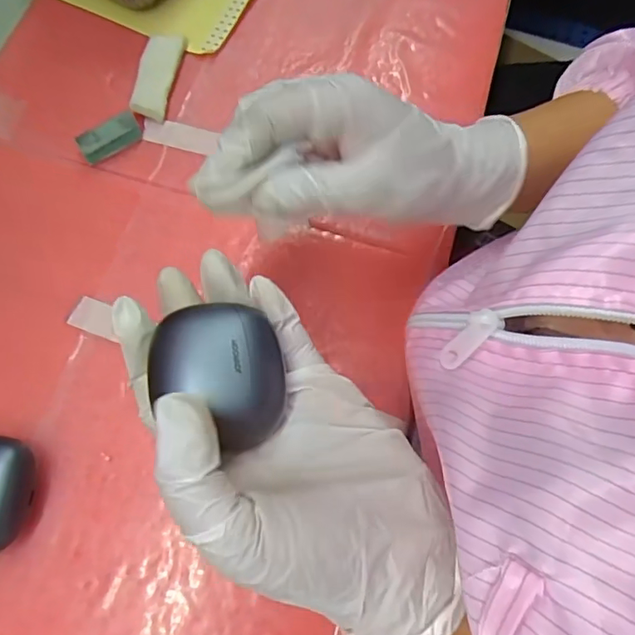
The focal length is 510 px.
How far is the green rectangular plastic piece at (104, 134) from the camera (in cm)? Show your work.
Edges: (81, 153), (138, 122)
Actual size ≈ 4.3 cm
Size in pixels = √((138 - 81)² + (153 - 122)²) = 65 px
Depth = focal length · actual size / size in pixels = 510 · 4.3 / 65 = 33.7 cm
